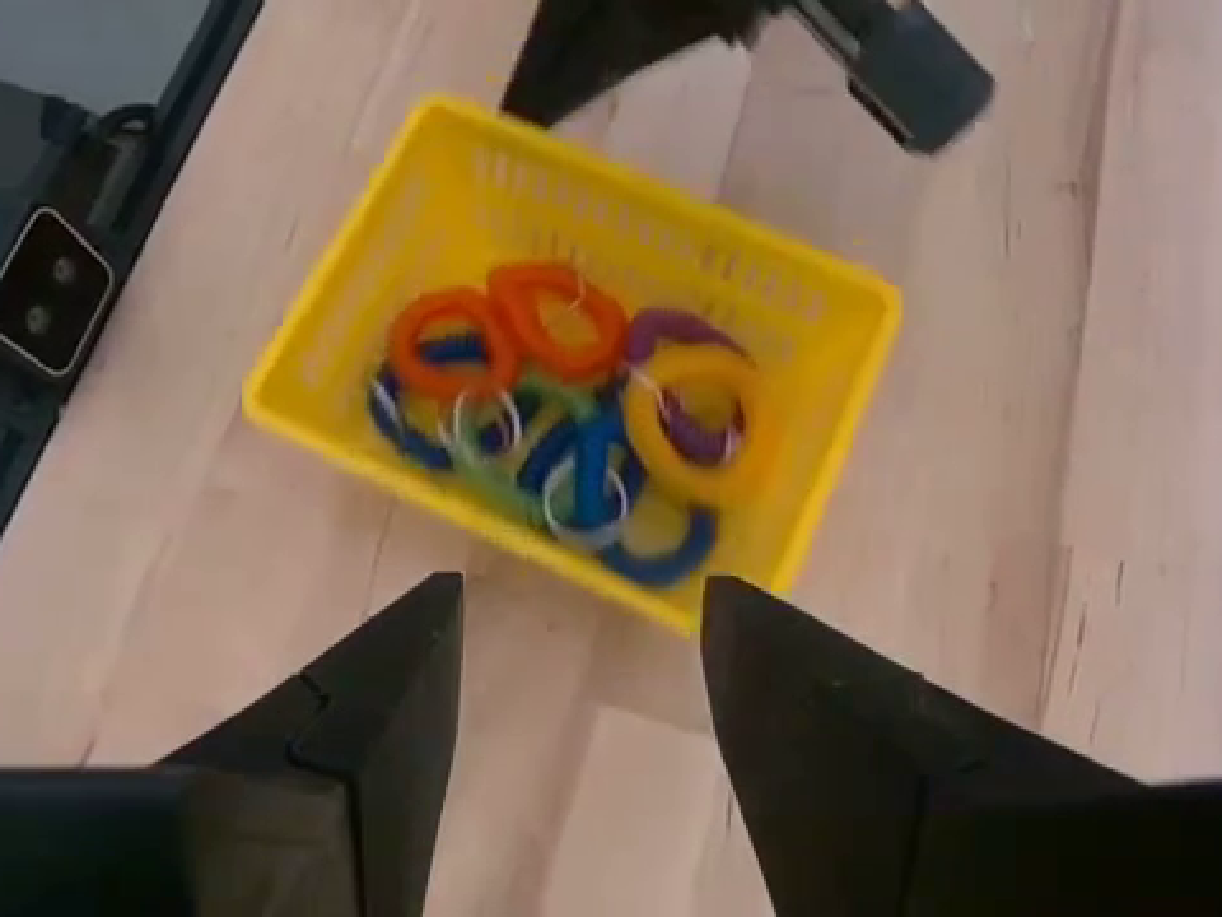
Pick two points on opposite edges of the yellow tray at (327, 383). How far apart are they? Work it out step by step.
True span ≈ 15.5 cm
Edge pixels: (332, 244), (834, 480)
Span in the image = √((834 - 332)² + (480 - 244)²) = 555 px
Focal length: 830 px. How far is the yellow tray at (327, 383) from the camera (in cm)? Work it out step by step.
Depth = focal length × true span / span in the image = 830 × 15.5 / 555 = 23.2 cm
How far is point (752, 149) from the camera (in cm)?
31.3
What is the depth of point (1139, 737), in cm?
25.3
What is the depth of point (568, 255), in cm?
27.8
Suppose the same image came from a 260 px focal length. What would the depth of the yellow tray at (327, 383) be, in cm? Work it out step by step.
Depth = focal length × true span / span in the image = 260 × 15.5 / 555 = 7.3 cm
